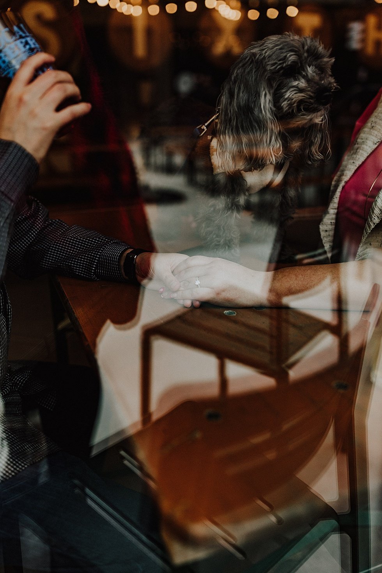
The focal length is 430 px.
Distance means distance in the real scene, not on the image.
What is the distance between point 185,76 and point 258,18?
0.94m

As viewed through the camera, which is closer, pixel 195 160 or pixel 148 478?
pixel 148 478

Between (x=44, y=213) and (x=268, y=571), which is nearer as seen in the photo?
(x=268, y=571)

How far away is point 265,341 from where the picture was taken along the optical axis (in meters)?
0.72

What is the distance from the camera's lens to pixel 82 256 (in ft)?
3.09

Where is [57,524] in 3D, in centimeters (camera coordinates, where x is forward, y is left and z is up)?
(62, 19, -34)

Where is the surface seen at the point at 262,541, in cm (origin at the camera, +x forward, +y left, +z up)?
(60, -10, -35)

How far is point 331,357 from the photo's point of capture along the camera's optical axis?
2.30 ft

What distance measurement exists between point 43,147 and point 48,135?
0.02 m

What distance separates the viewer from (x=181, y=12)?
1592mm

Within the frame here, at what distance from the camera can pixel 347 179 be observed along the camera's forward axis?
106 cm

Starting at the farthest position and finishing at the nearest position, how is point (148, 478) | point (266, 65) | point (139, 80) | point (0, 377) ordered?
point (139, 80) > point (266, 65) > point (0, 377) > point (148, 478)

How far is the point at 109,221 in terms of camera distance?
1295 millimetres

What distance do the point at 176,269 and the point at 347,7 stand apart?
42.9 inches

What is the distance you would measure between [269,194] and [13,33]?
2.43 feet

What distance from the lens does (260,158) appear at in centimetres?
95

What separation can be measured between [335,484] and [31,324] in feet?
2.71

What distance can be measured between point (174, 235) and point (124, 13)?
84 centimetres

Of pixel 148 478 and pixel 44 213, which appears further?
pixel 44 213

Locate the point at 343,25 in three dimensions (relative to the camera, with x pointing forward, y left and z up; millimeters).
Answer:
(1277, -448, 767)

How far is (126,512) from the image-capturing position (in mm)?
631

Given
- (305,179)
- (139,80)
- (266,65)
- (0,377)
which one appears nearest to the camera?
(0,377)

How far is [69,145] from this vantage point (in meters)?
1.25
